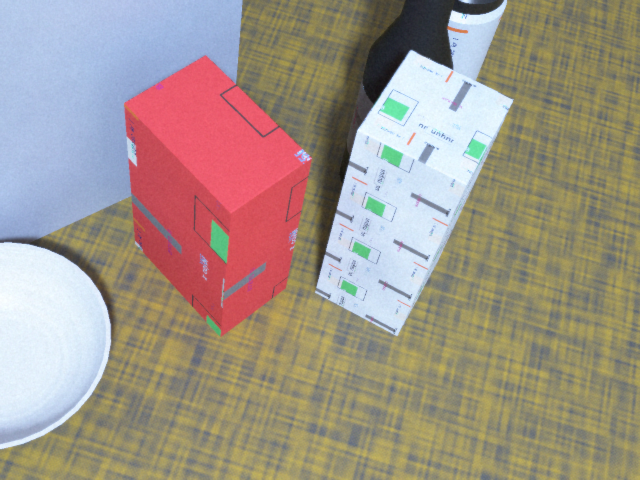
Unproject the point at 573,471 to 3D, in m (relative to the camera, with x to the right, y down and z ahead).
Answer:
(0.177, 0.162, 0.675)

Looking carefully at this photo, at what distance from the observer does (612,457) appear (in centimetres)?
68.4

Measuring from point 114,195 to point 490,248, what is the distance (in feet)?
0.97

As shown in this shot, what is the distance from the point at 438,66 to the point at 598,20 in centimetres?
39.0

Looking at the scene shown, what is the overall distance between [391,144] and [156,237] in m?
0.21

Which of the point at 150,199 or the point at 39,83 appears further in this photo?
the point at 150,199

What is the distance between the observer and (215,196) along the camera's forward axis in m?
0.55

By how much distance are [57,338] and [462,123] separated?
319 mm

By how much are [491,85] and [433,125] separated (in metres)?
0.31

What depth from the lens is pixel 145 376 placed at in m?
0.67

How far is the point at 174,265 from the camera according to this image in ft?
2.23

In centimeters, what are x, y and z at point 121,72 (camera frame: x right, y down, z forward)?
(-12.7, -10.8, 62.0)

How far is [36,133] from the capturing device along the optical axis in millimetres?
618

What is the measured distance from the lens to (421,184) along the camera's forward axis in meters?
0.56

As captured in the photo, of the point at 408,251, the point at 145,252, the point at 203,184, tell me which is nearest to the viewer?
the point at 203,184

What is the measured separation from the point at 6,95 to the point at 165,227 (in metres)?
0.14

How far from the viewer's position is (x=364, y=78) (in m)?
0.67

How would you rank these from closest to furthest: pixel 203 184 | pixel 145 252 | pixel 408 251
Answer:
pixel 203 184 → pixel 408 251 → pixel 145 252

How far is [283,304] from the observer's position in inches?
28.08

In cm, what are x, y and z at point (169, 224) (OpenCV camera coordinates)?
(-10.0, -1.0, 63.9)

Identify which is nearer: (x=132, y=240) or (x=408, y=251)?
(x=408, y=251)

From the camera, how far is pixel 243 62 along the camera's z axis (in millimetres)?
825

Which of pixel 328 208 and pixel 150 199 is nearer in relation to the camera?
pixel 150 199
